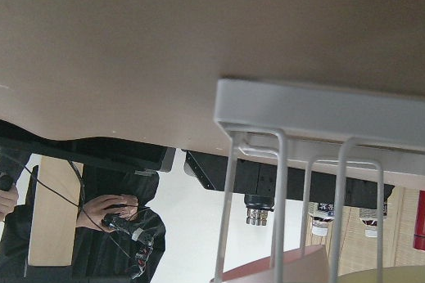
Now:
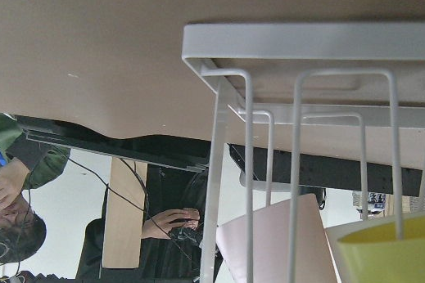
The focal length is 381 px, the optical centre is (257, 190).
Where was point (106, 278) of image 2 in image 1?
[32, 277]
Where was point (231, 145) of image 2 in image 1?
[187, 151]
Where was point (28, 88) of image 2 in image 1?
out of view
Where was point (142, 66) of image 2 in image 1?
[102, 87]
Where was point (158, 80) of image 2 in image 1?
[120, 100]
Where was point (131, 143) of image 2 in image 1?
[70, 143]
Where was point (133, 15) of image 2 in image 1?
[104, 41]
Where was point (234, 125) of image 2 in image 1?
[199, 139]
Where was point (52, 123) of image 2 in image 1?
out of view
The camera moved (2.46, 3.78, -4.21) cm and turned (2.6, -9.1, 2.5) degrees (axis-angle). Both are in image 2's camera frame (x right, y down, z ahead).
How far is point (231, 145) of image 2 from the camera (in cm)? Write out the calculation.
Match in image 1: (187, 151)
Lens distortion: small
Corrected for the turn = (187, 151) rotated by (-2.6, 9.1, -2.5) degrees = (247, 171)
Shift in y = 171 - 145 = 26 px
Pixels from centre = 171 - 190 = -19 px
Depth = (focal length * move down - pixels from centre * move ahead) / shift = (381 * 3.78 - (-19) * (-4.21)) / 26 = (1440.18 - 79.99) / 26 = 1360.19 / 26 = 52.3 cm
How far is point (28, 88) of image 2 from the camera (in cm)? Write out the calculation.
Match in image 1: out of view, so can't triangulate
Depth: about 29.9 cm
